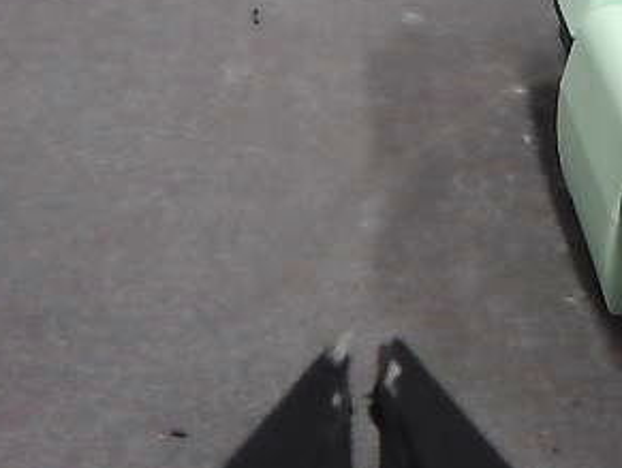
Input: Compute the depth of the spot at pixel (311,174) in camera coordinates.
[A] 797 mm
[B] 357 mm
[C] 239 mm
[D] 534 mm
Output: B
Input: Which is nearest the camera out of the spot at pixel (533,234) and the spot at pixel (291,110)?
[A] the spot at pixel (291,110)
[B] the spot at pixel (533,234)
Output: B
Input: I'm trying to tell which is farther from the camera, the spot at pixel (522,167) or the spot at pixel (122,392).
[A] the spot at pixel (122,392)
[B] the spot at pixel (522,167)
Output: B
